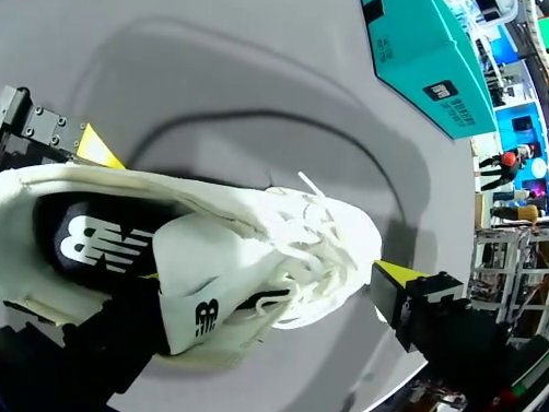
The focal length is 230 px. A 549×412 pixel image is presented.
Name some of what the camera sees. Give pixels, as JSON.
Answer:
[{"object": "white tongue", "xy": [201, 286]}, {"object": "dark insole", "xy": [85, 236]}]

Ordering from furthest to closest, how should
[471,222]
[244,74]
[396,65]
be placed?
1. [471,222]
2. [396,65]
3. [244,74]

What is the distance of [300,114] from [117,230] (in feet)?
0.640

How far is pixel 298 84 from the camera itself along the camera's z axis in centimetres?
22.2

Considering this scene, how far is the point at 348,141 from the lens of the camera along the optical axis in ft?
0.839

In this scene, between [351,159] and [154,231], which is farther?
[351,159]

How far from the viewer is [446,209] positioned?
1.352 ft

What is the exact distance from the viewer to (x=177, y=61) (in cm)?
16.2

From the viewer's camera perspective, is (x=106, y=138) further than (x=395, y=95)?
No

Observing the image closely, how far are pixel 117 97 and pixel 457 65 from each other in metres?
0.408

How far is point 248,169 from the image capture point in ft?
0.647

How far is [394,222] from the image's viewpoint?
0.983ft

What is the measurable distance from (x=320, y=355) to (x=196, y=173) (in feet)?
0.814

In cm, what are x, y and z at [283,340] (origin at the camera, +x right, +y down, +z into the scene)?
(0.8, 14.2, 21.3)

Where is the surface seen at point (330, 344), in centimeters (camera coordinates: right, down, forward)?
(6.6, 17.4, 24.4)

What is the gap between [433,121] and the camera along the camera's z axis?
15.40 inches

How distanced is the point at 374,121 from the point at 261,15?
20.4 centimetres

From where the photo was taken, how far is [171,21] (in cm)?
15.4
